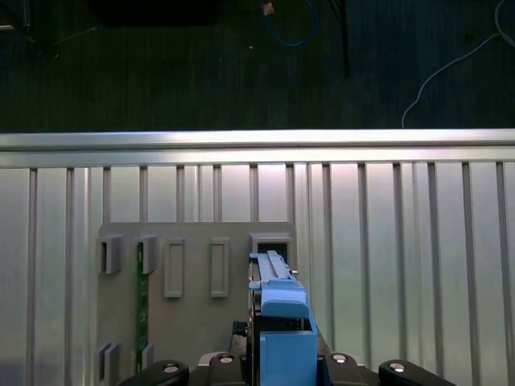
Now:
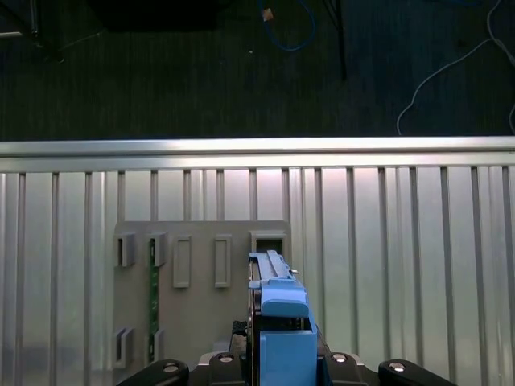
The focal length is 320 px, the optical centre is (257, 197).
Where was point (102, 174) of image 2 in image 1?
[85, 170]
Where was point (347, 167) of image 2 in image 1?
[358, 163]
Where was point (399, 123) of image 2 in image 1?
[404, 120]
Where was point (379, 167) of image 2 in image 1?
[394, 163]
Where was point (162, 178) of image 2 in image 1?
[153, 174]
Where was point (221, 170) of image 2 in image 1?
[218, 165]
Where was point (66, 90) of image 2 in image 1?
[60, 87]
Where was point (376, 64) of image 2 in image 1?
[380, 60]
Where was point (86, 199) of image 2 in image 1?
[67, 198]
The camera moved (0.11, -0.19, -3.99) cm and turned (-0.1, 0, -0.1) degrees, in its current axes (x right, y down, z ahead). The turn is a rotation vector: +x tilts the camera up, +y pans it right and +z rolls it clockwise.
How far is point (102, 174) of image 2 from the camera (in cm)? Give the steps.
Match in image 1: (85, 170)
Lens distortion: small
With the camera's turn undone = (85, 170) rotated by (0.1, 0, 0.1) degrees = (85, 169)
Parallax in x = 85 - 102 = -17 px
Pixels from centre = 85 - 257 = -172 px
Depth = (focal length * move right - pixels from centre * move ahead) / parallax = (320 * 0.11 - (-172) * (-3.99)) / (-17) = (35.2 - 686.28) / (-17) = -651.08 / (-17) = 38.3 cm
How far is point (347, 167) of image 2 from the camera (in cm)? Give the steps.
Match in image 1: (358, 163)
Lens distortion: small
With the camera's turn undone = (358, 163) rotated by (0.1, 0, 0.1) degrees = (358, 163)
Parallax in x = 358 - 347 = 11 px
Pixels from centre = 358 - 257 = 101 px
Depth = (focal length * move right - pixels from centre * move ahead) / parallax = (320 * 0.11 - 101 * (-3.99)) / 11 = (35.2 - (-402.99)) / 11 = 438.19 / 11 = 39.8 cm
